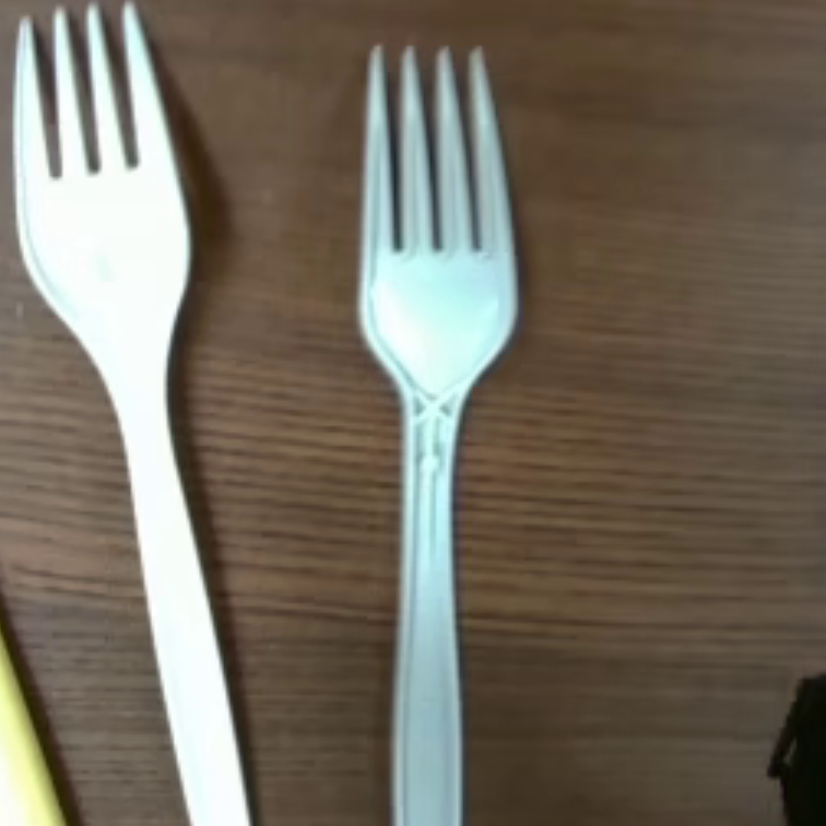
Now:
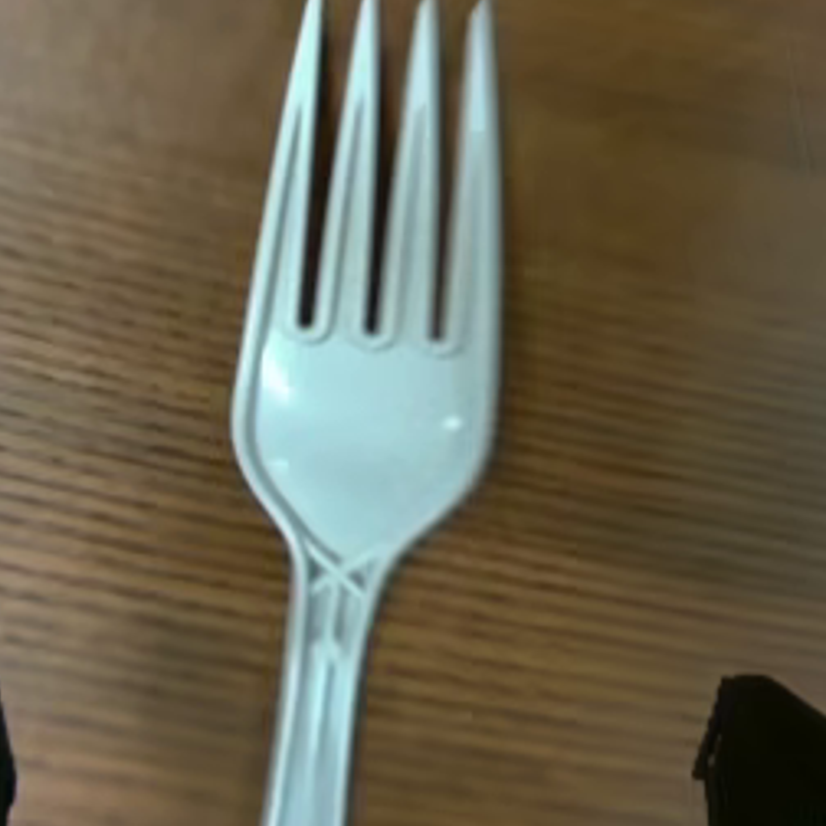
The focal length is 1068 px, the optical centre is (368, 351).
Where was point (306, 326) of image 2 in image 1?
[398, 251]
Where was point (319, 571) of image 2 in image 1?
[421, 408]
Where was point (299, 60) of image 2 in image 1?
[372, 98]
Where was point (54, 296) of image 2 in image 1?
[236, 258]
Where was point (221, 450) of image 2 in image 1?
[350, 344]
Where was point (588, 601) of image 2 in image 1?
[590, 418]
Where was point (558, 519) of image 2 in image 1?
[564, 366]
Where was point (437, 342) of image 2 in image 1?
[478, 252]
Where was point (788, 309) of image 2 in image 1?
[690, 217]
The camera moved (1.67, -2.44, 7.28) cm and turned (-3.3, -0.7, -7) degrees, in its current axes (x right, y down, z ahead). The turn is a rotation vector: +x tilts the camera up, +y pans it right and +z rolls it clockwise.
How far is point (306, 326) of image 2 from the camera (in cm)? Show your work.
Same point in image 1: (398, 251)
Lens distortion: small
With the camera's turn undone = (398, 251) rotated by (3.3, 0.7, 7) degrees = (427, 194)
Parallax in y = 194 - 326 = -132 px
Pixels from centre = 194 - 351 = -157 px
Depth = (focal length × move down - pixels from centre × move ahead) / parallax = (1068 × (-2.44) - (-157) × 7.28) / (-132) = (-2605.92 - (-1142.96)) / (-132) = -1462.96 / (-132) = 11.1 cm
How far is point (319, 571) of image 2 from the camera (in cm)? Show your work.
Same point in image 1: (421, 408)
Lens distortion: small
With the camera's turn undone = (421, 408) rotated by (3.3, 0.7, 7) degrees = (430, 353)
Parallax in y = 353 - 571 = -218 px
Pixels from centre = 353 - 351 = 2 px
Depth = (focal length × move down - pixels from centre × move ahead) / parallax = (1068 × (-2.44) - 2 × 7.28) / (-218) = (-2605.92 - 14.56) / (-218) = -2620.48 / (-218) = 12.0 cm
